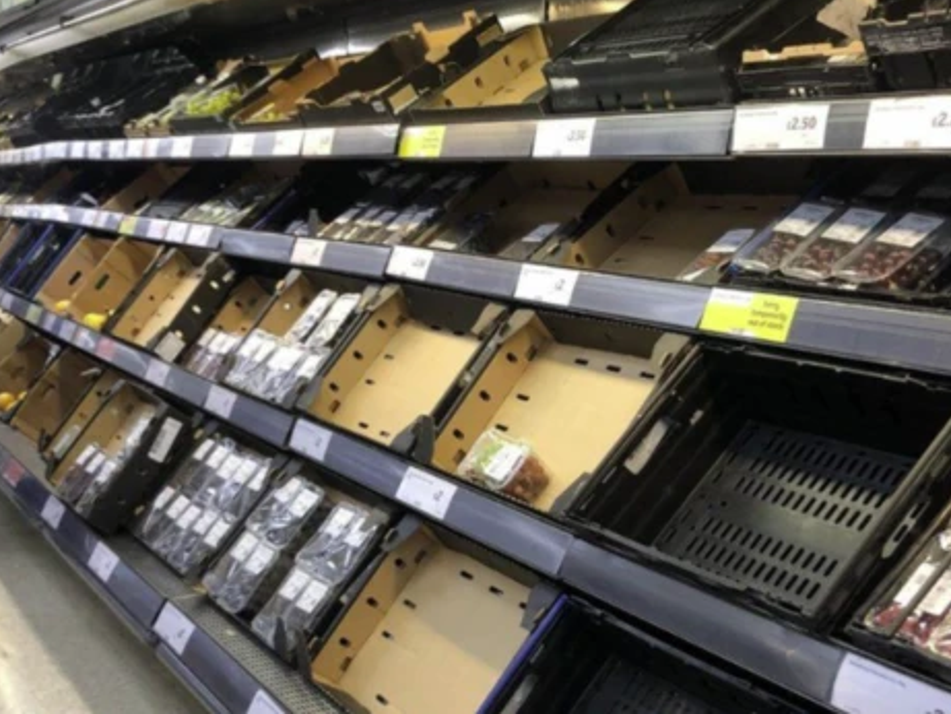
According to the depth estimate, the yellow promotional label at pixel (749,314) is 1.50 metres from the camera.
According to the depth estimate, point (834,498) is 1.55 metres from the camera.
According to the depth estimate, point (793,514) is 1.56 metres from the camera.
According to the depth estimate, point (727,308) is 1.53 metres from the camera.
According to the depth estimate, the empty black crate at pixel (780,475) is 1.61 metres from the camera.
